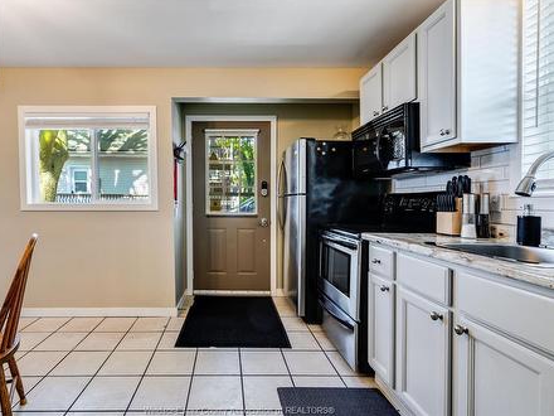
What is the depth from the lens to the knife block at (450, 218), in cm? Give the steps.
Edges: (455, 196), (455, 236)
Actual size across the line of sight ≈ 22.9 cm
Apparent size = 236 - 196 = 40 px
Focal length ≈ 340 px
Distance = focal length * actual size / apparent size = 340 * 22.9 / 40 = 194.6 cm
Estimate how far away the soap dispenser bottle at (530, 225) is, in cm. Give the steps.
Edges: (530, 203), (528, 246)
Actual size across the line of sight ≈ 19.6 cm
Apparent size = sqrt((530 - 528)^2 + (246 - 203)^2) = 43 px
Distance = focal length * actual size / apparent size = 340 * 19.6 / 43 = 155.0 cm
